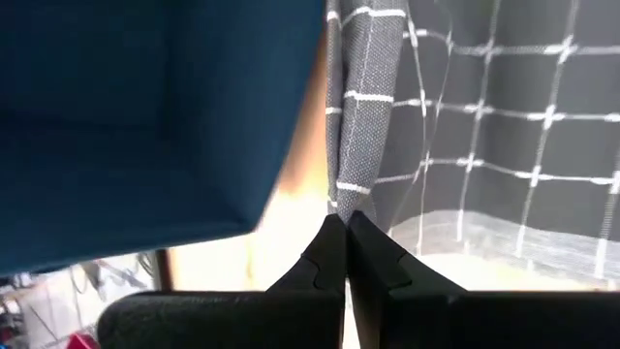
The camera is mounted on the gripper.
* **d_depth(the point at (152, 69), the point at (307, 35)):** 15.7 cm
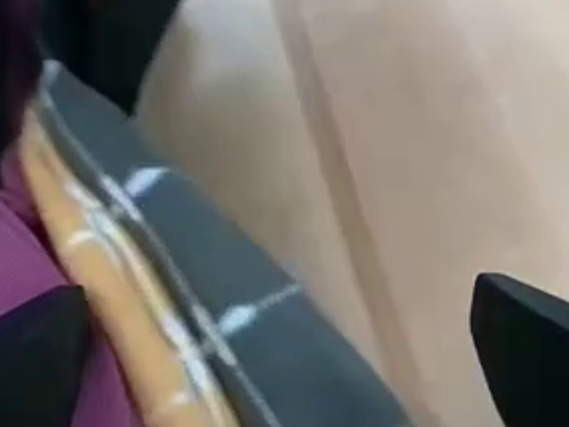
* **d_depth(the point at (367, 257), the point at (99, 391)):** 4.7 cm
